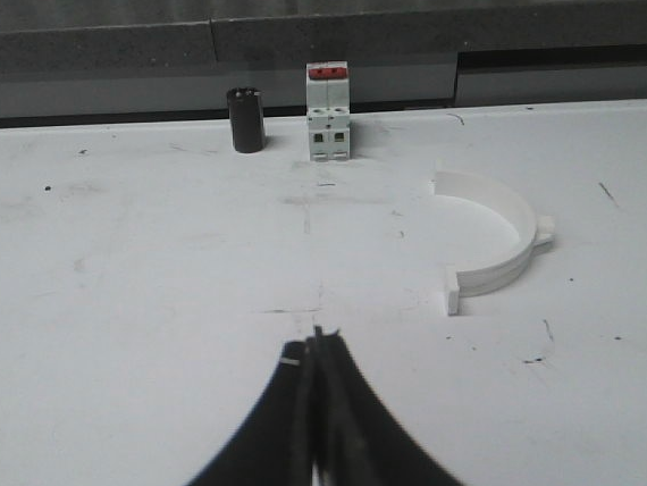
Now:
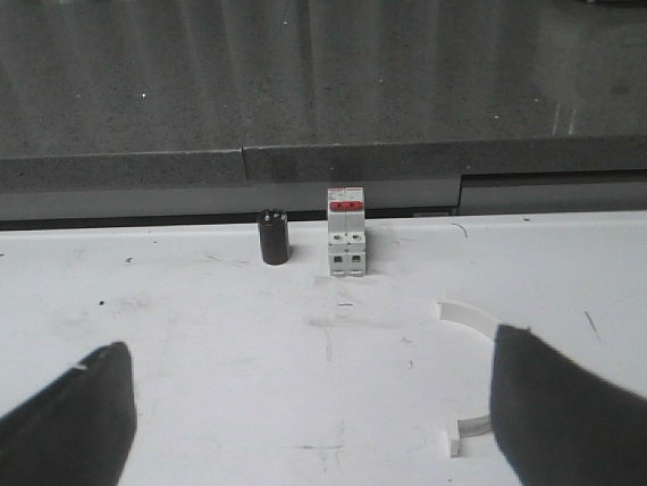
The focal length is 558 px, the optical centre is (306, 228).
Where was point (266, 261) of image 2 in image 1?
[238, 149]
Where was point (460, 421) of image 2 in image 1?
[459, 274]
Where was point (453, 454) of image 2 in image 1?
[451, 313]
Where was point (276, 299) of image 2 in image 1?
[248, 181]
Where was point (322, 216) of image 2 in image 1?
[303, 108]
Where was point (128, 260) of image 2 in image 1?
[82, 152]
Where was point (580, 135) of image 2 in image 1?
[589, 0]
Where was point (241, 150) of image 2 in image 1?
[209, 22]
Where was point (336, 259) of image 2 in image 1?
[317, 138]
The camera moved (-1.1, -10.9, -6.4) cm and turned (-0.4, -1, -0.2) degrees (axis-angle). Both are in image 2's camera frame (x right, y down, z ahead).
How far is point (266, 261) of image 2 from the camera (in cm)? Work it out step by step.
Same point in image 1: (238, 149)
Lens distortion: small
With the camera's turn undone = (238, 149) rotated by (0.4, 1, 0.2) degrees = (248, 145)
Parallax in y = 145 − 261 = -116 px
Pixels from centre = 145 − 228 = -83 px
Depth = (focal length × move down − pixels from centre × move ahead) / parallax = (558 × (-10.9) − (-83) × (-6.4)) / (-116) = (-6082.2 − 531.2) / (-116) = -6613.4 / (-116) = 57.0 cm
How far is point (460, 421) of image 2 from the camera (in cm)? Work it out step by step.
Same point in image 1: (459, 274)
Lens distortion: small
With the camera's turn undone = (459, 274) rotated by (0.4, 1, 0.2) degrees = (469, 271)
Parallax in y = 271 − 421 = -150 px
Pixels from centre = 271 − 228 = 43 px
Depth = (focal length × move down − pixels from centre × move ahead) / parallax = (558 × (-10.9) − 43 × (-6.4)) / (-150) = (-6082.2 − (-275.2)) / (-150) = -5807 / (-150) = 38.7 cm
